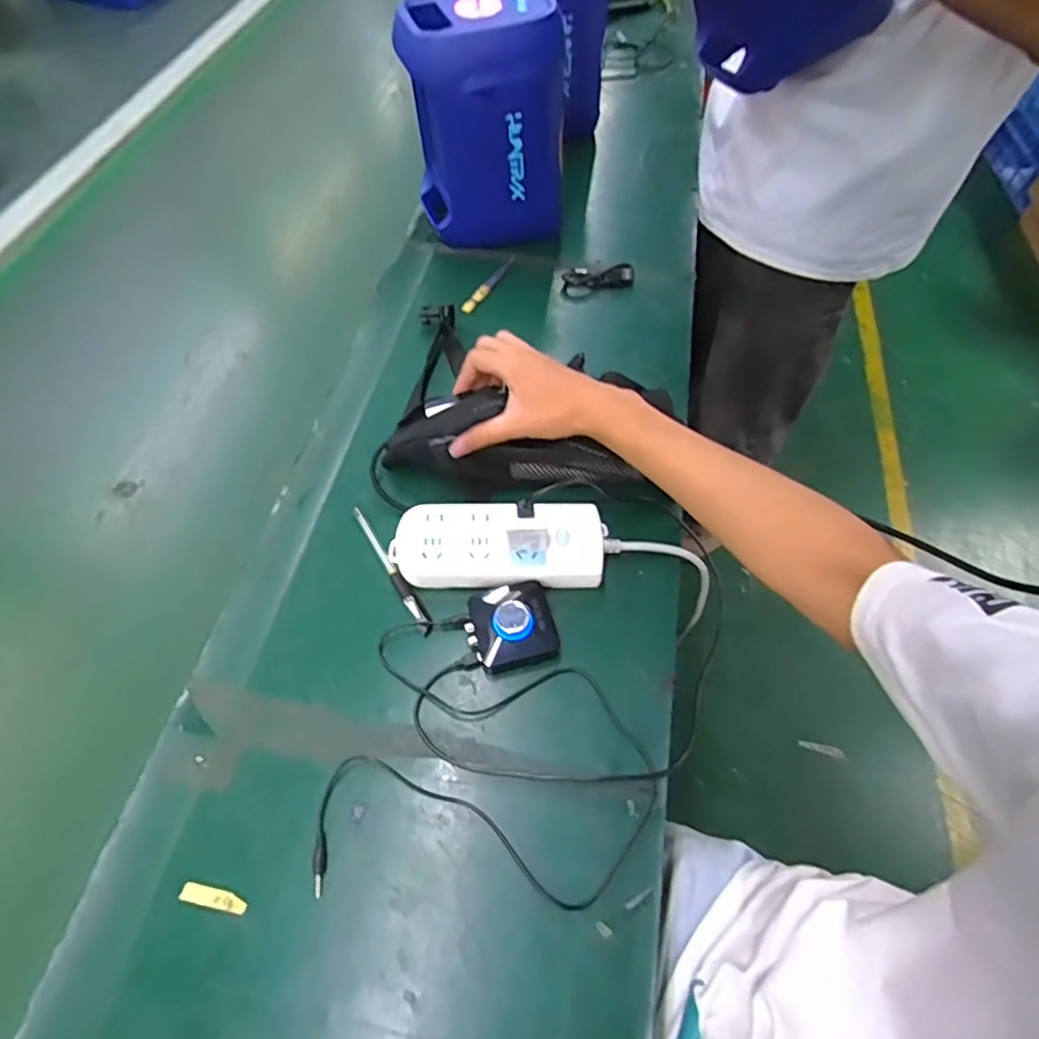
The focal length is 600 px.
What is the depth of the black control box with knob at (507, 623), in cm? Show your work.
Opposite edges: (468, 641), (552, 615)
Physical span parallel to the image plane: about 7.5 cm
Span in the image = sqrt((552 - 468)^2 + (641 - 615)^2) = 88 px
Depth = focal length * physical span / span in the image = 600 * 7.5 / 88 = 51.1 cm
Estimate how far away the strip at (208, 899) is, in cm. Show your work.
Opposite edges: (180, 890), (248, 907)
Physical span parallel to the image plane: about 4.8 cm
Span in the image = sqrt((248 - 180)^2 + (907 - 890)^2) = 70 px
Depth = focal length * physical span / span in the image = 600 * 4.8 / 70 = 41.1 cm
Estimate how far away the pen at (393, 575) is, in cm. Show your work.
Opposite edges: (353, 511), (429, 629)
Physical span parallel to the image plane: about 12.7 cm
Span in the image = sqrt((429 - 353)^2 + (629 - 511)^2) = 140 px
Depth = focal length * physical span / span in the image = 600 * 12.7 / 140 = 54.4 cm
